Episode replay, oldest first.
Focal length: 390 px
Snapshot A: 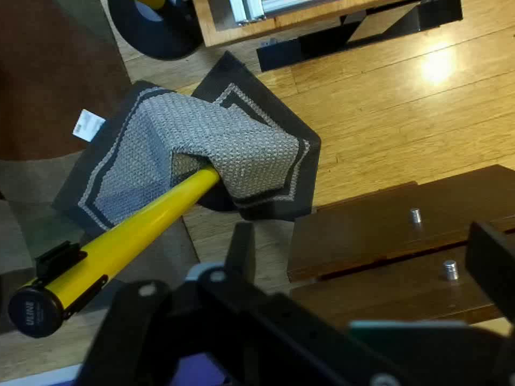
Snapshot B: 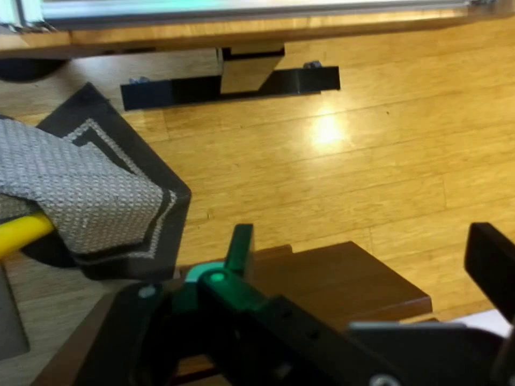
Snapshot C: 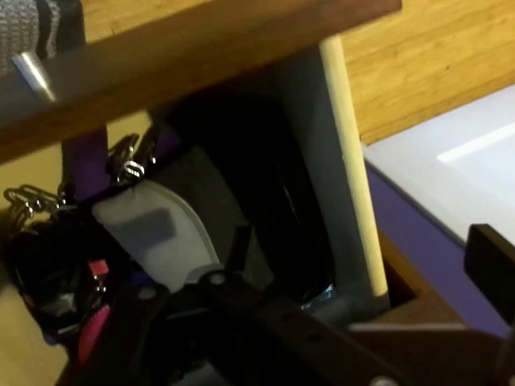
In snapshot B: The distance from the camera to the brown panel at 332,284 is 42 cm.
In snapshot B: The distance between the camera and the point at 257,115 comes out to 128 cm.
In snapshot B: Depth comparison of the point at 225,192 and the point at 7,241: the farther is the point at 225,192.
